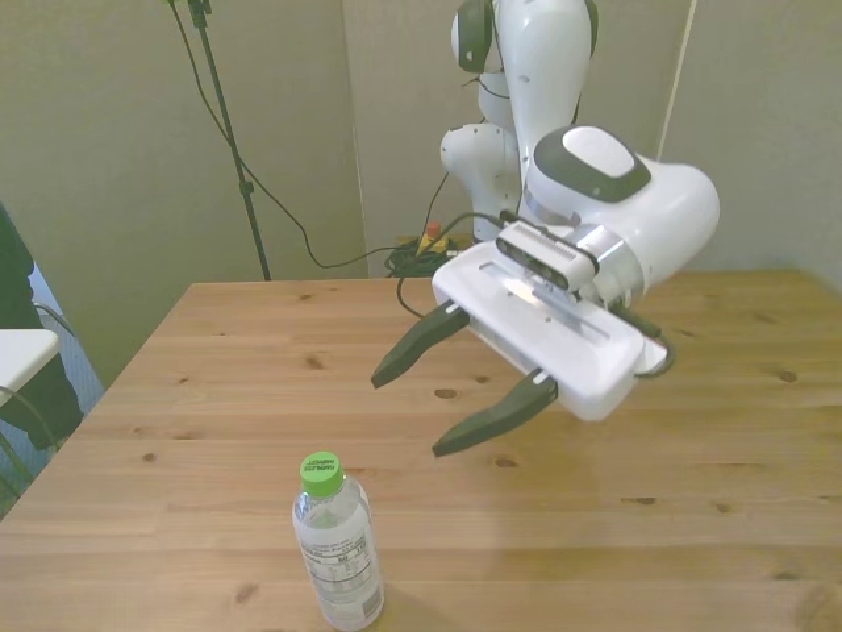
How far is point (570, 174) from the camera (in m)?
0.453
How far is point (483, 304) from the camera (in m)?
0.439
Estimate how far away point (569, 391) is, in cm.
36.6
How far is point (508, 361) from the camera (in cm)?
42.8
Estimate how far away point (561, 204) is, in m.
0.470
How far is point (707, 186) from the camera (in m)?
0.464
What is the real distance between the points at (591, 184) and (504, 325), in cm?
14.8
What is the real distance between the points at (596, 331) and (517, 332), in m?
0.060
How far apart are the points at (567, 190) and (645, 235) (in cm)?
7.7
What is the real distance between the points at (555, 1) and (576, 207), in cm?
27.6
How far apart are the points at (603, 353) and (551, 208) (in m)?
0.164
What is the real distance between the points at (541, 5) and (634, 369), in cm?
43.9
